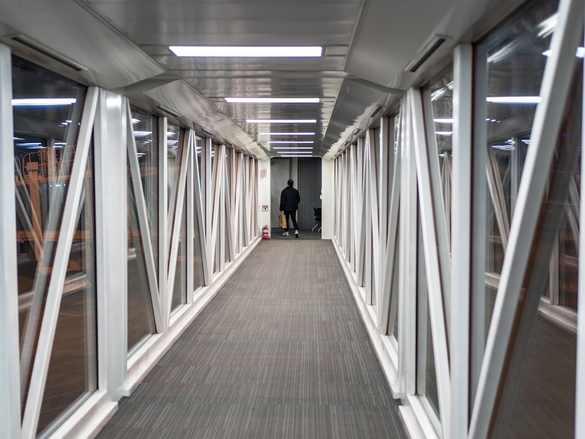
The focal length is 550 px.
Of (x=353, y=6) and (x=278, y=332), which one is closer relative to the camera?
(x=353, y=6)

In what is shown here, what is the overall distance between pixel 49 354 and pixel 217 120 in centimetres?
421

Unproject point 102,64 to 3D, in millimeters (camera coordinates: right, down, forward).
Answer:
(-1114, -906, 3220)

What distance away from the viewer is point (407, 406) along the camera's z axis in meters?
3.79

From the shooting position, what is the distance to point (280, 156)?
15.8 metres

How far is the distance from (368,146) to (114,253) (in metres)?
3.49

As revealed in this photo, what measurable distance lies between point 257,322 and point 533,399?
14.7 ft

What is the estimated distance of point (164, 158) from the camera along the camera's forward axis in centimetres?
539

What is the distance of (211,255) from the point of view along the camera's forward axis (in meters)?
7.91

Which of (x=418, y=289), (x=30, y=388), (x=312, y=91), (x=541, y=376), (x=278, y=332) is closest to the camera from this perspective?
(x=541, y=376)

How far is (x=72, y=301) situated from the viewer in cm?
364

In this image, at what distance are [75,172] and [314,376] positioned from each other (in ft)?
8.16

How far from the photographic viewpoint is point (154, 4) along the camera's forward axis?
8.20 feet

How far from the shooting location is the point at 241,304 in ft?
24.0

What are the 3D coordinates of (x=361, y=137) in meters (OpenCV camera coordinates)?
(0.96, -1.13, 7.64)

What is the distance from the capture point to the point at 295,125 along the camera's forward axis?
798 cm

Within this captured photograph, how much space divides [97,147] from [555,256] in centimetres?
307

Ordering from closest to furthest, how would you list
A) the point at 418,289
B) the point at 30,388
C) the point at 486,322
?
the point at 486,322 < the point at 30,388 < the point at 418,289

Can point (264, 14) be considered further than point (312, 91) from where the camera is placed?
No

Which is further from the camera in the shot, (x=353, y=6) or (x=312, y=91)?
(x=312, y=91)

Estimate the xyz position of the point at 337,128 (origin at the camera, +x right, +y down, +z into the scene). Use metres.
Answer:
(0.62, -1.25, 7.55)

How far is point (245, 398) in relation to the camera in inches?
162

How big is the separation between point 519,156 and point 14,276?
232 cm
